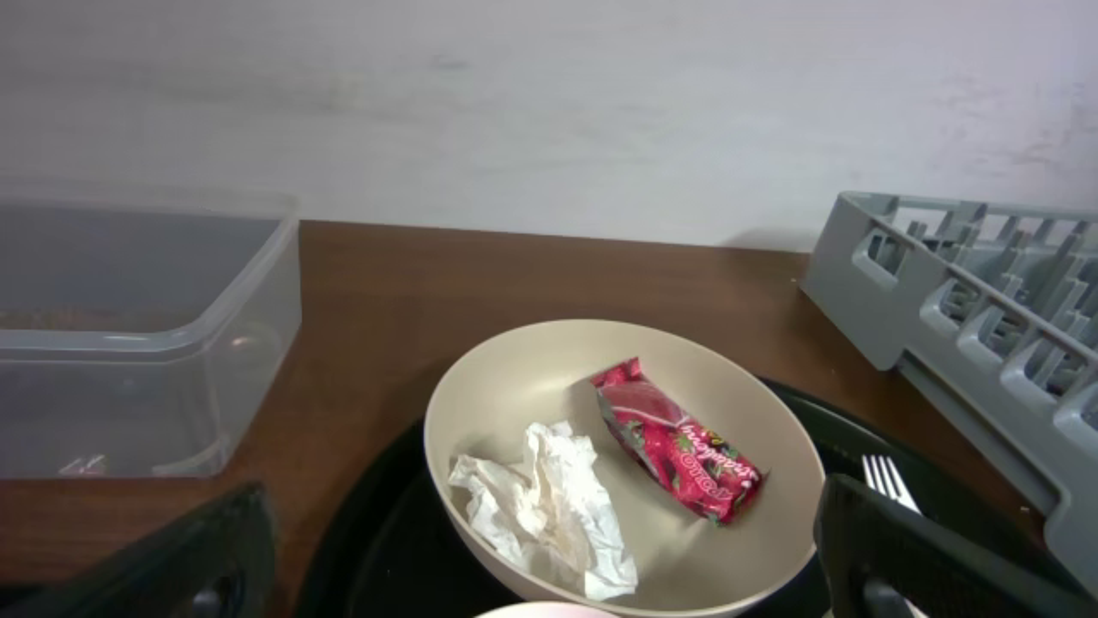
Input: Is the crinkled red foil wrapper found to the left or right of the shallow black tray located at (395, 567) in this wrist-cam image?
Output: right
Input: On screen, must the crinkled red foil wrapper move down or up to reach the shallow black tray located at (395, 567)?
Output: down
